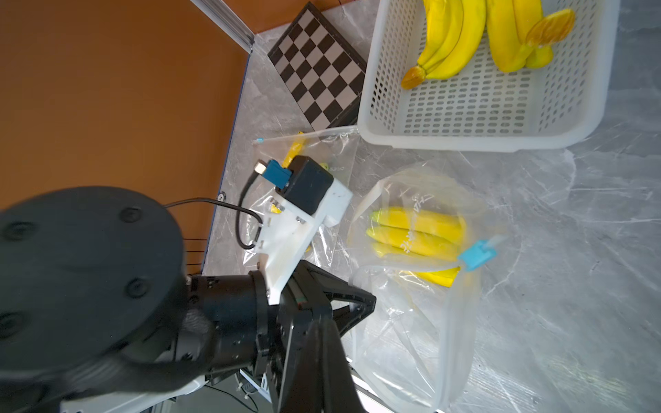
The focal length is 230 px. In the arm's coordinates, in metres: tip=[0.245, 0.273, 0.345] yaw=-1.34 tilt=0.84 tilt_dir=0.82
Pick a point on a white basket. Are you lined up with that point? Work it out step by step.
White basket: pixel (490, 110)
Spot straight below the gripper: (432, 274)
Offset right in the image ≈ 0.103 m
Offset up in the image ≈ 0.238 m
Image right, in the arm's axes = (cos(yaw), sin(yaw)) = (cos(-1.34), sin(-1.34)) = (0.229, -0.973)
Image up, in the arm's axes = (-sin(yaw), cos(yaw)) = (0.973, 0.229)
Move = offset right · image right + offset up · image up = 0.103 · (0.229, -0.973) + 0.238 · (0.973, 0.229) = (0.255, -0.046) m
Target = tip + move = (0.245, 0.273) + (0.255, -0.046) = (0.500, 0.227) m
Distance to move = √(0.255² + (-0.046)²) = 0.259 m
Lined up (within 0.02 m)? 0.259 ≥ 0.02, so no
